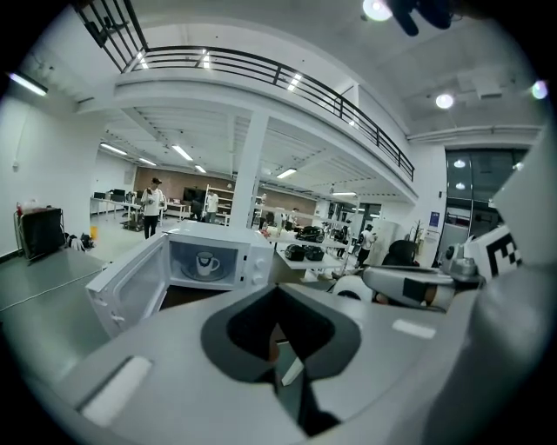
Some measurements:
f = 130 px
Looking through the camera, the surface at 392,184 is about 248 cm away.
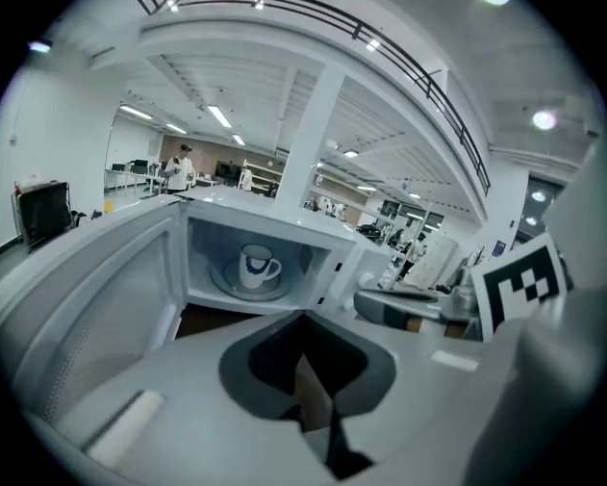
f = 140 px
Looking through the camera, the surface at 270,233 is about 25 cm away.
